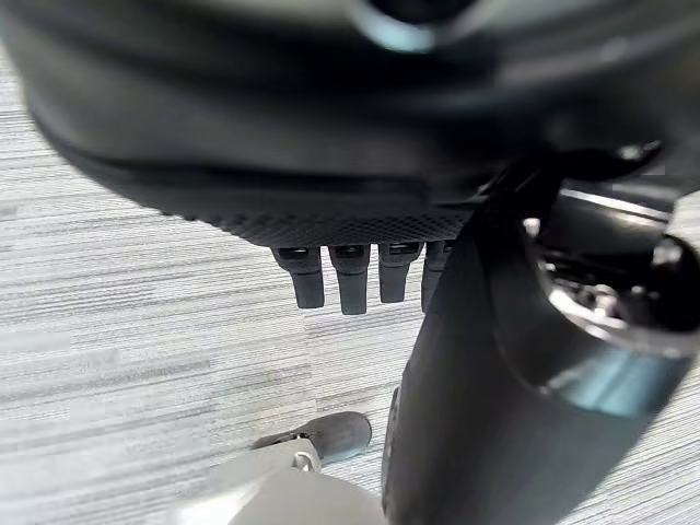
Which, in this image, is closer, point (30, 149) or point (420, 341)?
point (420, 341)

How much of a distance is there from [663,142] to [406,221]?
4.7 cm

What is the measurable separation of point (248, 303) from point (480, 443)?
1.724ft

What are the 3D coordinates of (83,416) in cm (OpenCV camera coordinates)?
(-41.1, 20.2, 48.2)

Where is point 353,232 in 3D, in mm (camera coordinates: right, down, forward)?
(-3, -11, 85)

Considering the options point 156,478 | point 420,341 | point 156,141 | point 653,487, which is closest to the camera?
point 156,141

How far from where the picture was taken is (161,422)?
49.3 centimetres

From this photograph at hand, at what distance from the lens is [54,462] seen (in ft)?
1.533

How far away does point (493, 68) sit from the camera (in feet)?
0.152

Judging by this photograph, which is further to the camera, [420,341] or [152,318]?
[152,318]

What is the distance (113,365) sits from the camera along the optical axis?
19.67 inches

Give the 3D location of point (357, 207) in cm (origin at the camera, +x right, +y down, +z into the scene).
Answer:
(-0.2, -1.5, 6.9)

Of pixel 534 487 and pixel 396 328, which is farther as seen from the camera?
pixel 396 328

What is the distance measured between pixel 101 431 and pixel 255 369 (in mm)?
228

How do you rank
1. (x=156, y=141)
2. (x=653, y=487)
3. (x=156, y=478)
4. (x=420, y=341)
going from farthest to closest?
(x=653, y=487), (x=156, y=478), (x=420, y=341), (x=156, y=141)

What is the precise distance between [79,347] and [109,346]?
43mm

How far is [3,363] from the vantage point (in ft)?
1.573

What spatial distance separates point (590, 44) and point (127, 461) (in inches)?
25.43

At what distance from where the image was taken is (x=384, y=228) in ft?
0.271

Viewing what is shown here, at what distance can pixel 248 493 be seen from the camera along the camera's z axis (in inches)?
10.09

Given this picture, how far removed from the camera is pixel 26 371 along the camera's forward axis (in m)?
0.482

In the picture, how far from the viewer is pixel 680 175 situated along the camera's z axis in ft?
0.177
